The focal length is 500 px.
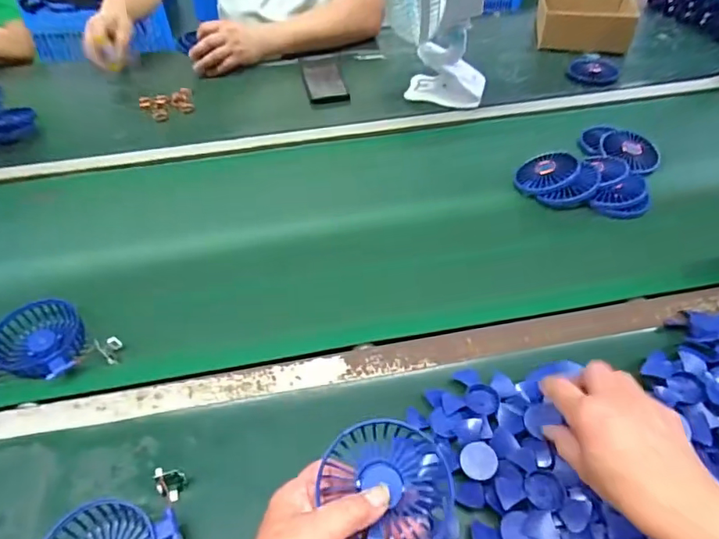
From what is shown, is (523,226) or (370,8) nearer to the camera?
(523,226)

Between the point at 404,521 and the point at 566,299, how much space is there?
2.076 ft

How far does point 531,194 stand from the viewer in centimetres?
72.5

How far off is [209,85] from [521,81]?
1.937 feet

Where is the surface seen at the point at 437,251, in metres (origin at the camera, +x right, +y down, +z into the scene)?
(0.152, -0.036, 0.984)

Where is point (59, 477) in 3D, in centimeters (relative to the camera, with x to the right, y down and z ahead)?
(-27.4, 19.0, 44.5)

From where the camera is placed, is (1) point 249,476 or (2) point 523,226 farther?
(2) point 523,226

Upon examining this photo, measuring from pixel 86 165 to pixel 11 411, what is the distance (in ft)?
1.508

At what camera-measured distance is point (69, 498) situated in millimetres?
437

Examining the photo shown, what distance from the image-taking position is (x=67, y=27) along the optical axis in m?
1.417

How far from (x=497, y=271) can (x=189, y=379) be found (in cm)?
62.1

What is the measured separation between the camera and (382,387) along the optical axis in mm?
507

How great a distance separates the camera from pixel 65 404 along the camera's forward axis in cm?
49.3

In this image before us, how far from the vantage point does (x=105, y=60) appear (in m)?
0.855

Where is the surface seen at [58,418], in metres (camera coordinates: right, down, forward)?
(-0.296, 0.146, 0.480)

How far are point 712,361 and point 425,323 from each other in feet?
1.775

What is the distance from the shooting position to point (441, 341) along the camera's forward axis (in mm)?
555

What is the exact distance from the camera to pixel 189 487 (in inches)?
17.37

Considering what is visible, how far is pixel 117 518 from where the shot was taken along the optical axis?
0.417m

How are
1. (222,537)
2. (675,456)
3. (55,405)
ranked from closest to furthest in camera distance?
(675,456) < (222,537) < (55,405)

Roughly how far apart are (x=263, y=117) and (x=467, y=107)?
0.367 meters

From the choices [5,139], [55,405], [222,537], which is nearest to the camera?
[222,537]
